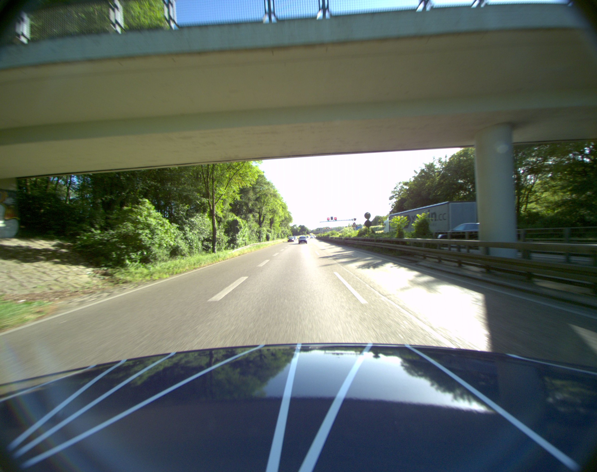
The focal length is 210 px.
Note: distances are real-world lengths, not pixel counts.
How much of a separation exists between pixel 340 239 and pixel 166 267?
2577cm

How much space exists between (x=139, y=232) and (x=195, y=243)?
5739 millimetres

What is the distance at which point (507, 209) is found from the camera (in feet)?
23.9

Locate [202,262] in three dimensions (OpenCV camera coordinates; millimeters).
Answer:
(-5863, 1472, 12657)

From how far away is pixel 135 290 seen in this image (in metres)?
7.42

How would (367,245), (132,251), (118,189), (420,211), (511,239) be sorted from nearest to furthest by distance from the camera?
(511,239) → (132,251) → (118,189) → (367,245) → (420,211)

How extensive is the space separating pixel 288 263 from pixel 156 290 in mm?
7043

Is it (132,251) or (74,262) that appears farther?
(132,251)

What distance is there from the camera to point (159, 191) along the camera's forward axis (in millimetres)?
16398

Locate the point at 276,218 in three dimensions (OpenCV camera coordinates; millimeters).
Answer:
(-6375, -5432, 57722)

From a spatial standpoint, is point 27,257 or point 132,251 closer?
point 27,257

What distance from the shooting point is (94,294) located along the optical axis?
802 cm

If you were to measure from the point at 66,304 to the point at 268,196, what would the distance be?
36.0 meters

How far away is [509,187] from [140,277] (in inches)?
627

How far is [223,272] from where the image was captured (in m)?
10.6

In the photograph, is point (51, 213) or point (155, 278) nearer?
point (155, 278)

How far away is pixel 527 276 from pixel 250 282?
26.6 ft

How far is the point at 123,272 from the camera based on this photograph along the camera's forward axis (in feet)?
36.4

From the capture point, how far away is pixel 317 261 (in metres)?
13.1

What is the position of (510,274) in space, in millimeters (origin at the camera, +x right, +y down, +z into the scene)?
(5742, 986, 5704)

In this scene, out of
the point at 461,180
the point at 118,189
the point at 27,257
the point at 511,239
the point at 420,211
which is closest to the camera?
the point at 511,239

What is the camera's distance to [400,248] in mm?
13002

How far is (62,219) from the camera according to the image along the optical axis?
1206cm
